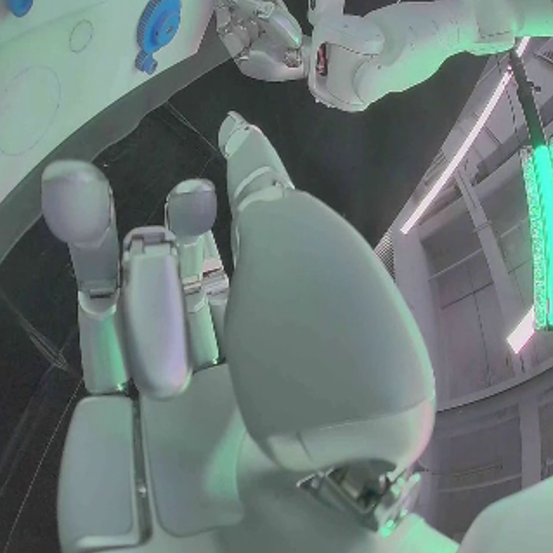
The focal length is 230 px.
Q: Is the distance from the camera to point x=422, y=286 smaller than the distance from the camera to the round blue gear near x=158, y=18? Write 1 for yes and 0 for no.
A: 0
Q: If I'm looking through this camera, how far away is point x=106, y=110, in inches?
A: In camera coordinates, point x=106, y=110 has a depth of 7.5in.
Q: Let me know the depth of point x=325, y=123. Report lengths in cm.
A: Point x=325, y=123 appears at a camera distance of 98.9cm.
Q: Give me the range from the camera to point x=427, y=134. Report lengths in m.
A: Measured from the camera, point x=427, y=134 is 1.021m away.
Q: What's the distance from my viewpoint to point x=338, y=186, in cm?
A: From the lens, point x=338, y=186 is about 116.2cm away.
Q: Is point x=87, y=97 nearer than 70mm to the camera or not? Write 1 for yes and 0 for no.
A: 0
